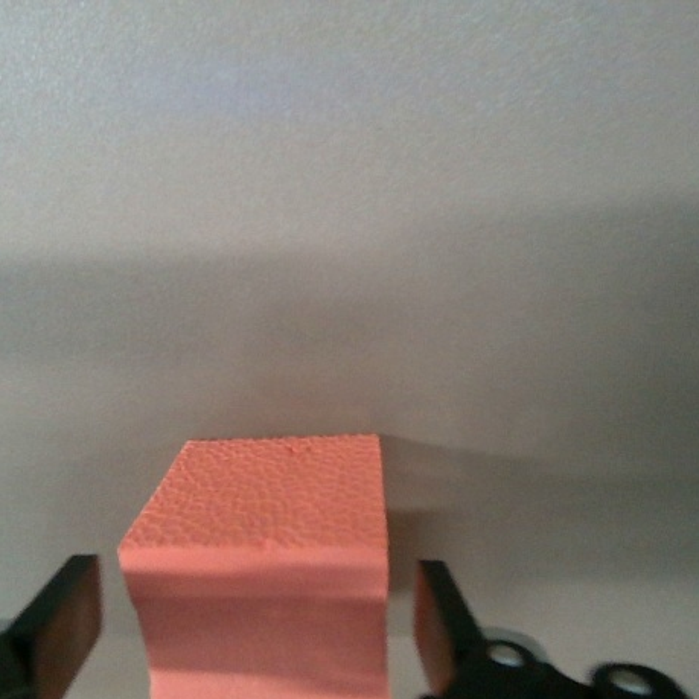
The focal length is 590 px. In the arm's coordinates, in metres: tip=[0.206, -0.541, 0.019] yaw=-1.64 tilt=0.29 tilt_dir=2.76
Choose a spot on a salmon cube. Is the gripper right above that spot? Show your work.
Salmon cube: at (262, 587)
Spot straight below the gripper: (258, 595)
Error right in the picture ≈ 0.006 m
Error up in the picture ≈ 0.028 m
Picture right, in the arm's axes = (cos(yaw), sin(yaw)) = (cos(-1.64), sin(-1.64)) = (-0.069, -0.998)
Picture up, in the arm's axes = (-sin(yaw), cos(yaw)) = (0.998, -0.069)
Move = error right × picture right + error up × picture up = 0.006 × (-0.069, -0.998) + 0.028 × (0.998, -0.069) = (0.028, -0.008) m
Goal = tip + move = (0.206, -0.541) + (0.028, -0.008) = (0.234, -0.549) m
Length of the move = √(0.028² + (-0.008)²) = 0.029 m
Lined up (within 0.02 m)? 0.029 ≥ 0.02, so no
